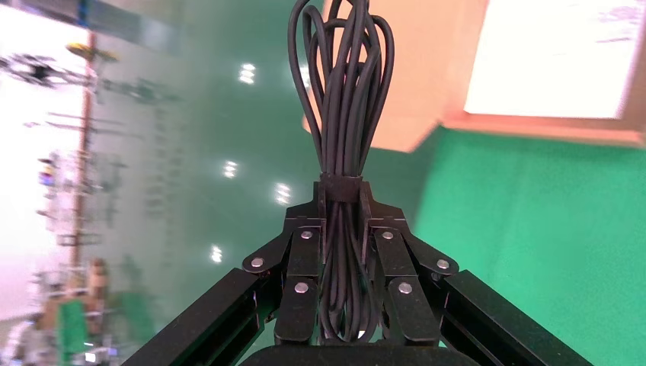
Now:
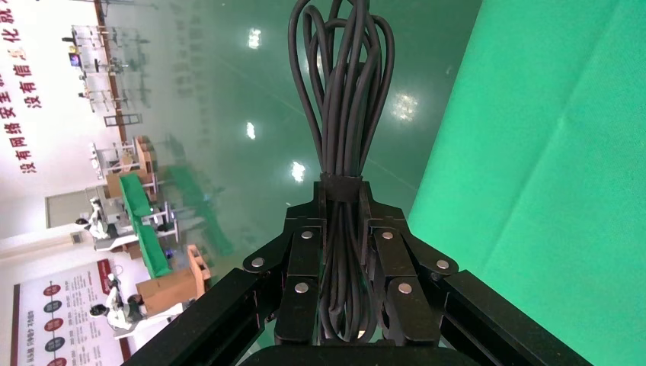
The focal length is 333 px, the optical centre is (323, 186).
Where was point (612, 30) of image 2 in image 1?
[506, 244]
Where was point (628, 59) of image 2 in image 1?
[520, 266]
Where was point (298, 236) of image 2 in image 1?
on the gripper
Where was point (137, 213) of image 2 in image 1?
[69, 349]
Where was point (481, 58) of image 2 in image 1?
hidden
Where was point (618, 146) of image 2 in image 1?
hidden
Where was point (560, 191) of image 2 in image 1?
out of view
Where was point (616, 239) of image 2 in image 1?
out of view
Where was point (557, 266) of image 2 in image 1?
out of view
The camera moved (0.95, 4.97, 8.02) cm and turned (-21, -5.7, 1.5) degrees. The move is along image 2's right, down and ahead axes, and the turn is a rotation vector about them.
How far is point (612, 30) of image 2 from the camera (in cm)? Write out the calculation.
In image 1: (506, 244)
Lens distortion: small
With the camera's turn undone = (506, 244) rotated by (21, 5.7, -1.5) degrees = (553, 115)
Parallax in y = 115 - 30 = 85 px
Pixels from centre = 115 - 186 = -71 px
Depth = (focal length * move down - pixels from centre * move ahead) / parallax = (333 * 4.97 - (-71) * 8.02) / 85 = (1655.01 - (-569.42)) / 85 = 2224.43 / 85 = 26.2 cm
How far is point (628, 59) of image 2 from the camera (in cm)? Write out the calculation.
In image 1: (520, 266)
Lens distortion: small
With the camera's turn undone = (520, 266) rotated by (21, 5.7, -1.5) degrees = (564, 137)
Parallax in y = 137 - 59 = 78 px
Pixels from centre = 137 - 186 = -49 px
Depth = (focal length * move down - pixels from centre * move ahead) / parallax = (333 * 4.97 - (-49) * 8.02) / 78 = (1655.01 - (-392.98)) / 78 = 2047.99 / 78 = 26.3 cm
